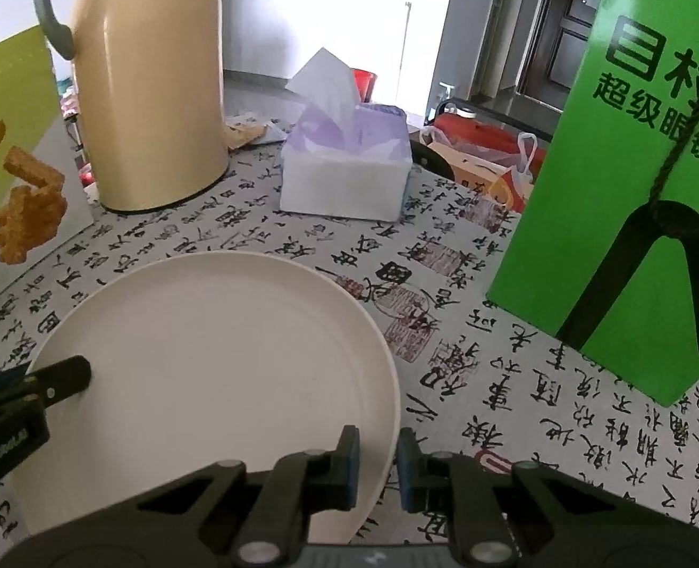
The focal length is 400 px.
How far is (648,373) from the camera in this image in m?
0.224

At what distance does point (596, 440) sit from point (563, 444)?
0.092 feet

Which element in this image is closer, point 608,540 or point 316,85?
point 608,540

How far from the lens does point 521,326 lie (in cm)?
27.0

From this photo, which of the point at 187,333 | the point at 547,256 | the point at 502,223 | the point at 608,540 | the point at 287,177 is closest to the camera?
the point at 608,540

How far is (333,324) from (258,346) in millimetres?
42

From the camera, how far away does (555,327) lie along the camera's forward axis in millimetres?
261

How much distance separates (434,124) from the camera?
47.83 inches

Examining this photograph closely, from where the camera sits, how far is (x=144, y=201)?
0.331 meters

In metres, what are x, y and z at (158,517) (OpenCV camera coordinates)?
(-0.036, 0.040, 0.057)

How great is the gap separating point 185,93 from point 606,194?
32.6 cm

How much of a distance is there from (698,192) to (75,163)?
460 millimetres

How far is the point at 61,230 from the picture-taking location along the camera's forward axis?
0.971 feet

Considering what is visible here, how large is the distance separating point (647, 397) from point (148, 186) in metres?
0.458

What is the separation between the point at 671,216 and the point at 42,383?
1.150 feet

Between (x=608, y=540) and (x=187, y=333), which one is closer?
(x=608, y=540)

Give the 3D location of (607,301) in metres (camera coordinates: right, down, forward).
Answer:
(0.172, 0.006, 0.225)

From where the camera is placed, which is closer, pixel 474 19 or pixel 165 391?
pixel 165 391

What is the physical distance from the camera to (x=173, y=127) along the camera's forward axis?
0.304 meters

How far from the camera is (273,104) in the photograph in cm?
277.4

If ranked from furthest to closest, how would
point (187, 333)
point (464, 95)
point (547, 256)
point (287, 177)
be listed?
point (464, 95), point (287, 177), point (547, 256), point (187, 333)

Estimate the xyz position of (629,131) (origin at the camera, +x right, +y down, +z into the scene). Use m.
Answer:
(0.150, -0.092, 0.167)

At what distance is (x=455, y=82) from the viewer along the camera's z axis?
2.657 metres
